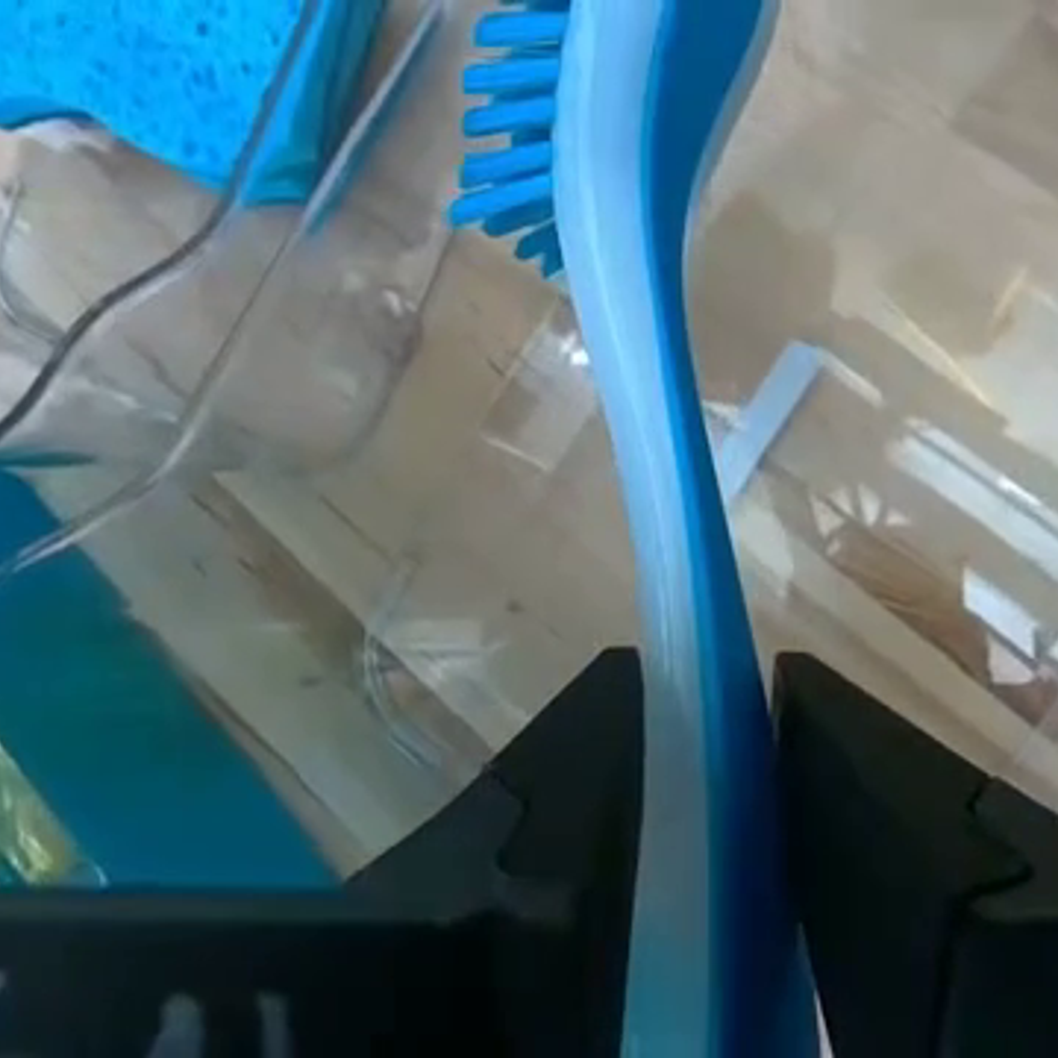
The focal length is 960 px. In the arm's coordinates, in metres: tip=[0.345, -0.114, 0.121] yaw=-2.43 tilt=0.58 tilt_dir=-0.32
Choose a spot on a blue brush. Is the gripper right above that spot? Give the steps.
Blue brush: at (724, 936)
Going straight down, the gripper lands at: (723, 704)
Error right in the picture ≈ 0.004 m
Error up in the picture ≈ -0.021 m
Picture right, in the arm's axes = (cos(yaw), sin(yaw)) = (cos(-2.43), sin(-2.43)) = (-0.757, -0.653)
Picture up, in the arm's axes = (-sin(yaw), cos(yaw)) = (0.653, -0.757)
Move = error right * picture right + error up * picture up = 0.004 * (-0.757, -0.653) + (-0.021) * (0.653, -0.757) = (-0.017, 0.013) m
Target = tip + move = (0.345, -0.114) + (-0.017, 0.013) = (0.328, -0.101) m
Length of the move = sqrt((-0.017)^2 + 0.013^2) = 0.021 m
Lined up (within 0.02 m)? 0.021 >= 0.02, so no
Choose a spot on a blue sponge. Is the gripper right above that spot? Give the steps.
Blue sponge: at (154, 69)
Going straight down, the gripper lands at: (723, 704)
Error right in the picture ≈ -0.159 m
Error up in the picture ≈ 0.156 m
Picture right, in the arm's axes = (cos(yaw), sin(yaw)) = (cos(-2.43), sin(-2.43)) = (-0.757, -0.653)
Picture up, in the arm's axes = (-sin(yaw), cos(yaw)) = (0.653, -0.757)
Move = error right * picture right + error up * picture up = -0.159 * (-0.757, -0.653) + 0.156 * (0.653, -0.757) = (0.222, -0.014) m
Target = tip + move = (0.345, -0.114) + (0.222, -0.014) = (0.567, -0.128) m
Length of the move = sqrt(0.222^2 + (-0.014)^2) = 0.222 m
Lined up (within 0.02 m)? 0.222 >= 0.02, so no
